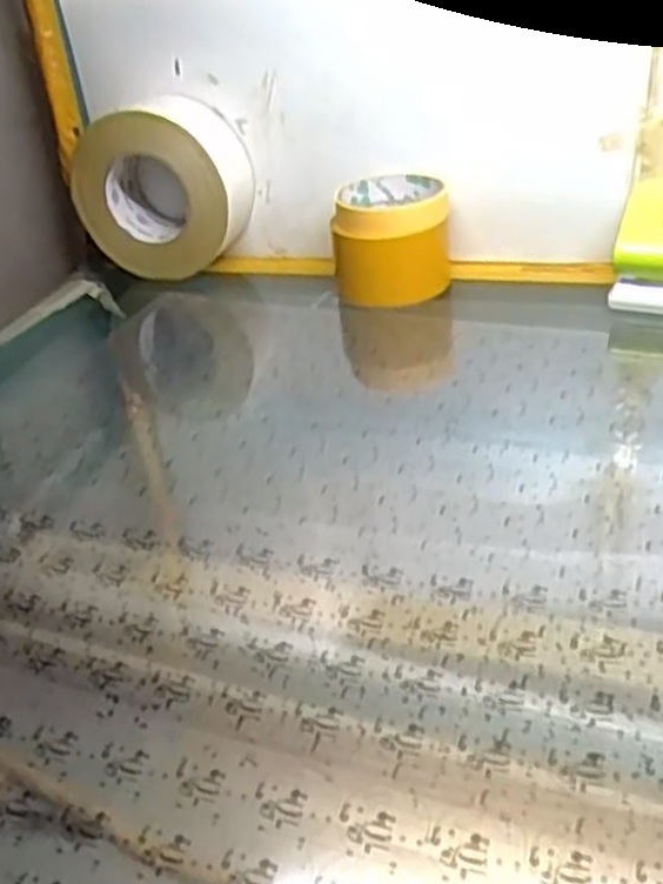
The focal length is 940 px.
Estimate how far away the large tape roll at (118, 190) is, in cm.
79.2
